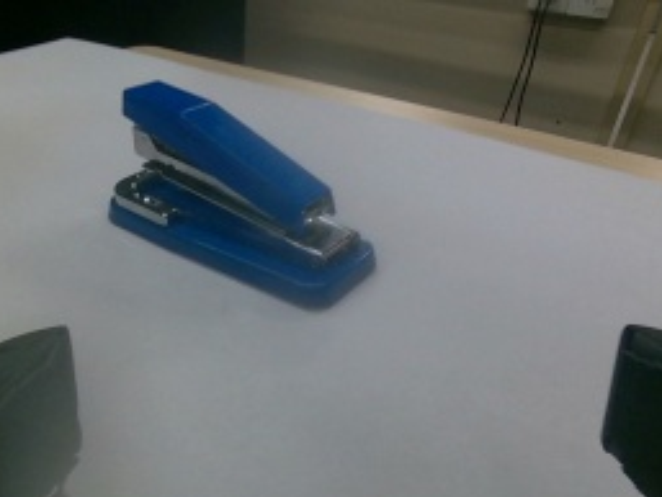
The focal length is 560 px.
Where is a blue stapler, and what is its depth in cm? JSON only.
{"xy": [220, 199], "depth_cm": 25.2}
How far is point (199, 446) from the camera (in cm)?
17.2
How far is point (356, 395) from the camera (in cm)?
19.0
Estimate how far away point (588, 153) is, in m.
0.420
